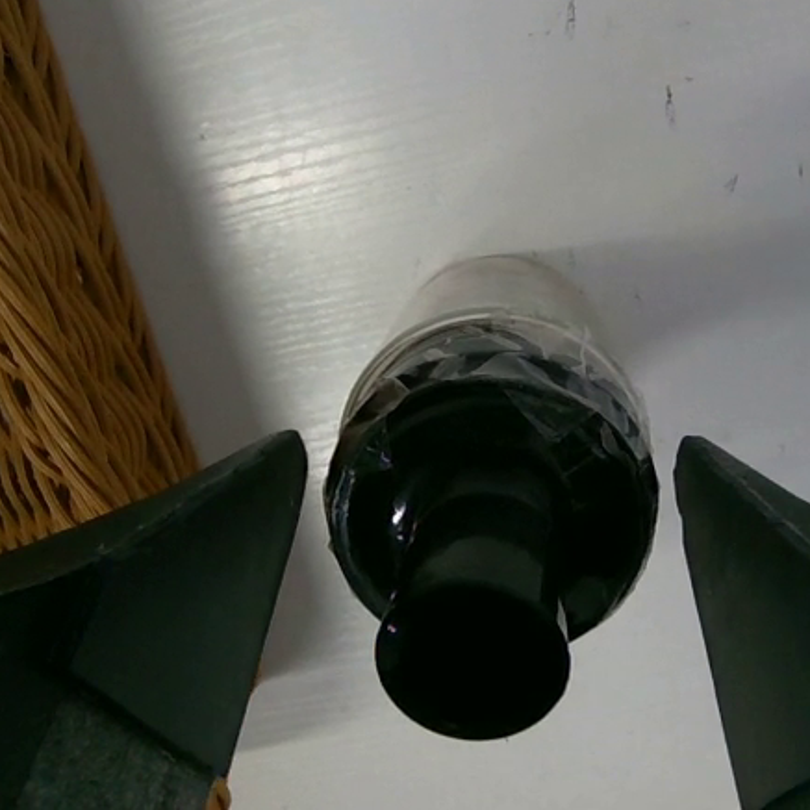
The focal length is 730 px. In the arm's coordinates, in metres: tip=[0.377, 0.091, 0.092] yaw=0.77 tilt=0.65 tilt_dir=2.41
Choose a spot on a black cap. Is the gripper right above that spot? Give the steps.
Black cap: pixel (490, 532)
Going straight down, the gripper lands at: (487, 451)
Offset right in the picture ≈ 0.006 m
Offset up in the picture ≈ 0.009 m (as if seen from straight overhead; perspective puts the point's pixel below the landing spot)
Picture right, in the arm's axes = (cos(yaw), sin(yaw)) = (cos(0.77), sin(0.77)) = (0.718, 0.696)
Picture up, in the arm's axes = (-sin(yaw), cos(yaw)) = (-0.696, 0.718)
Move = offset right × picture right + offset up × picture up = 0.006 × (0.718, 0.696) + 0.009 × (-0.696, 0.718) = (-0.002, 0.011) m
New position = tip + move = (0.377, 0.091) + (-0.002, 0.011) = (0.375, 0.102) m
Distance to move = √((-0.002)² + 0.011²) = 0.011 m
Lined up (within 0.02 m)? 0.011 < 0.02, so yes
